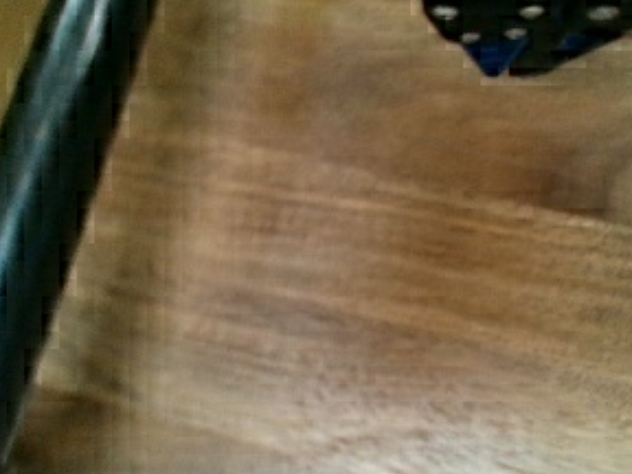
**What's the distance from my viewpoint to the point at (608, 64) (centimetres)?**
roughly 20.5 centimetres

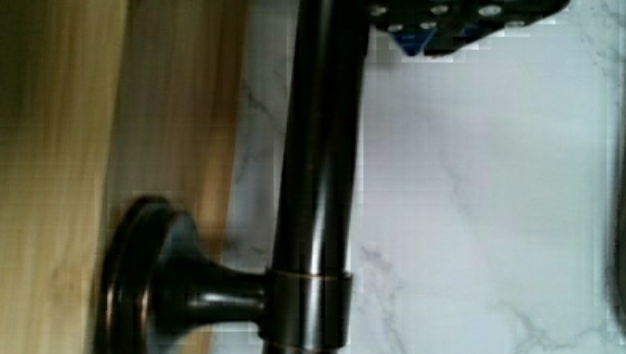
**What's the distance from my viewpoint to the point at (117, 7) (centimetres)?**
roughly 9.8 centimetres

